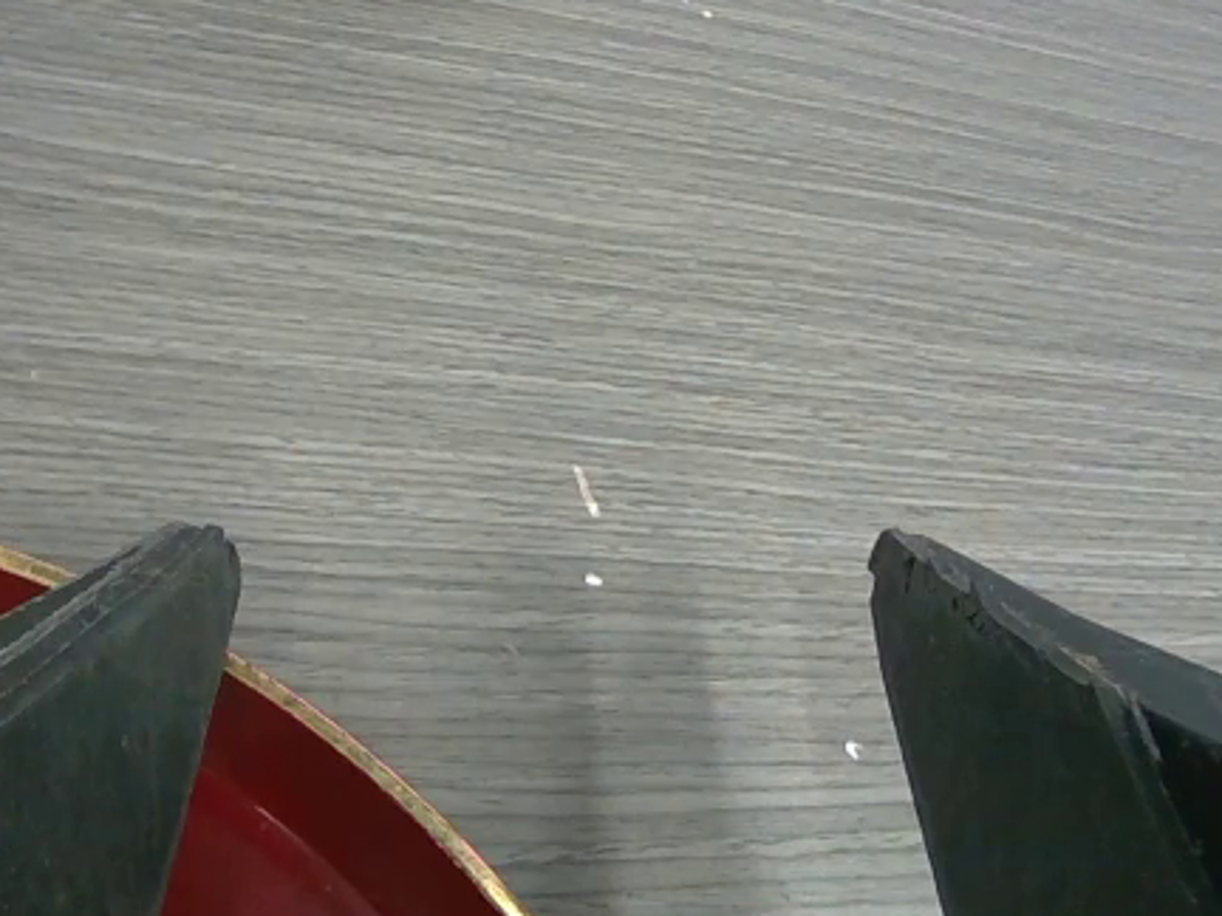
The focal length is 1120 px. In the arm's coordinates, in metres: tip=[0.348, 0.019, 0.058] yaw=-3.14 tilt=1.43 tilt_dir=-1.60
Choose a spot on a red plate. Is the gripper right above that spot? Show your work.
Red plate: at (380, 897)
Going straight down, the gripper lands at: (487, 671)
Offset right in the image ≈ -0.016 m
Offset up in the image ≈ -0.038 m
Image right, in the arm's axes = (cos(yaw), sin(yaw)) = (cos(-3.14), sin(-3.14)) = (-1.000, -0.002)
Image up, in the arm's axes = (-sin(yaw), cos(yaw)) = (0.002, -1.000)
Move = offset right × image right + offset up × image up = -0.016 × (-1.000, -0.002) + (-0.038) × (0.002, -1.000) = (0.016, 0.038) m
New position = tip + move = (0.348, 0.019) + (0.016, 0.038) = (0.364, 0.057) m
Distance to move = √(0.016² + 0.038²) = 0.041 m
Lined up (within 0.02 m)? 0.041 ≥ 0.02, so no
